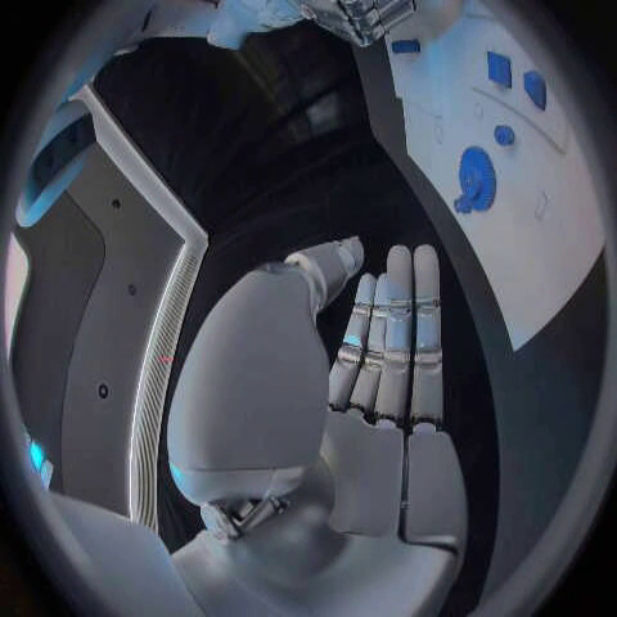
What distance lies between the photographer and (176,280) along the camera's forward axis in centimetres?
142.6

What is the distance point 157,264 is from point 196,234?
0.478 metres

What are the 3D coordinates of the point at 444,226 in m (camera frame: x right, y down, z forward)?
(0.258, -0.127, 0.264)

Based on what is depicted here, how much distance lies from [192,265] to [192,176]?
2.332 ft

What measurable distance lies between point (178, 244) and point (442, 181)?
78.73 inches

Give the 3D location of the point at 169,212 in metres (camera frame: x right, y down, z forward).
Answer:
(-1.431, -0.782, 1.317)

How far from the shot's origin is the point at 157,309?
4.232 ft

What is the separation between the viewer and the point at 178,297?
144.2 cm

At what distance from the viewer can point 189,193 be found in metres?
1.318

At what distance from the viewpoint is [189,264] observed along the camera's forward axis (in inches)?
59.76

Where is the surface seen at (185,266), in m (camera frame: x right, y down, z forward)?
(-1.270, -0.347, 1.489)

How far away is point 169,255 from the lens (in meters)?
1.354

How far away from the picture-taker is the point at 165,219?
1293mm

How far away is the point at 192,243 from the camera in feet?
5.008

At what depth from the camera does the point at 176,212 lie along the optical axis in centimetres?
137.8
